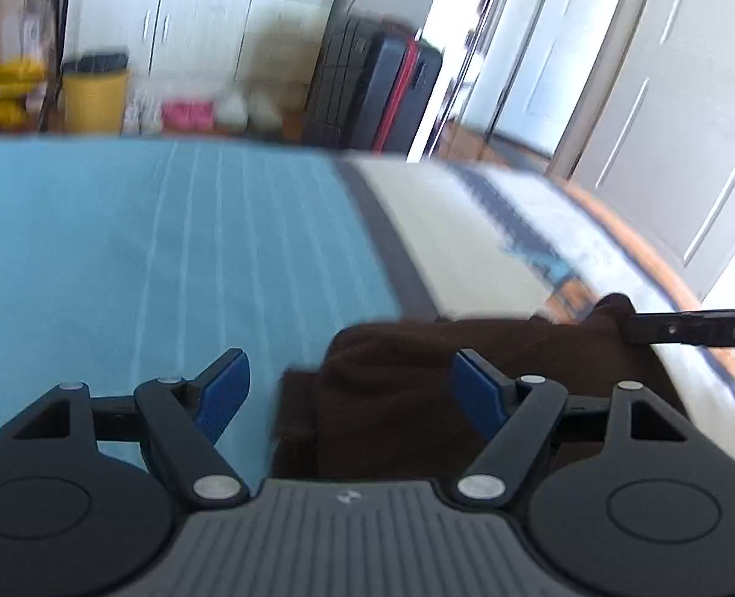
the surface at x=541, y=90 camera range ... 227.4 centimetres
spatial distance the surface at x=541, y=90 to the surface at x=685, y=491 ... 271.1 centimetres
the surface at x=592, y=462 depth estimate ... 6.4 centimetres
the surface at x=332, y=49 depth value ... 113.9 centimetres
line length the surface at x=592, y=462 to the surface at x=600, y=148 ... 189.3 centimetres
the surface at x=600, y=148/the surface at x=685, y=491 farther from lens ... the surface at x=600, y=148
